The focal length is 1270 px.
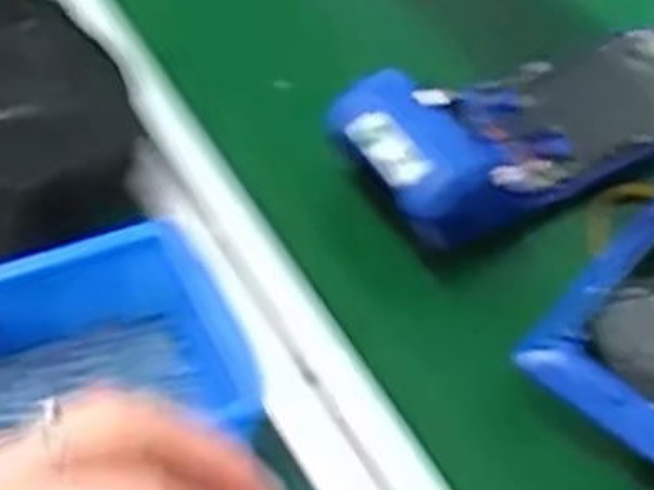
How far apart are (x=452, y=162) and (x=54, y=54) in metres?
0.18

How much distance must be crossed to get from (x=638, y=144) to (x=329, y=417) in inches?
8.70

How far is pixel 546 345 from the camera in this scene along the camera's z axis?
0.52m

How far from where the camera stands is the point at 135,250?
1.605ft

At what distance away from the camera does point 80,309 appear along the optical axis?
499 mm

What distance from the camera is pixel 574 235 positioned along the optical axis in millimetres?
609

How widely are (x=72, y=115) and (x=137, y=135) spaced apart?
0.03 m

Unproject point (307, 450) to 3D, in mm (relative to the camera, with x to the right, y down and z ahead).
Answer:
(-7, 80, 496)

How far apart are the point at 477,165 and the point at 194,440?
0.846 ft

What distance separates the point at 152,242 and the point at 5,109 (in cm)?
9.7

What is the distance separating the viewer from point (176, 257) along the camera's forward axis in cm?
48.8

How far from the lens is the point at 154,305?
20.28 inches

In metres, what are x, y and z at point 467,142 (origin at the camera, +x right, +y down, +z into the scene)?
(0.063, -0.046, 0.566)

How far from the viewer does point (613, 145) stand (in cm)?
63.3

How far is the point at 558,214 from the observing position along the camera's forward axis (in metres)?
0.61

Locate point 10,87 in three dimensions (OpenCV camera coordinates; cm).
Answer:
(-13.2, -6.6, 53.6)

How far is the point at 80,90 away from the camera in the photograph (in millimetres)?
548

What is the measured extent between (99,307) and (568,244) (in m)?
0.23
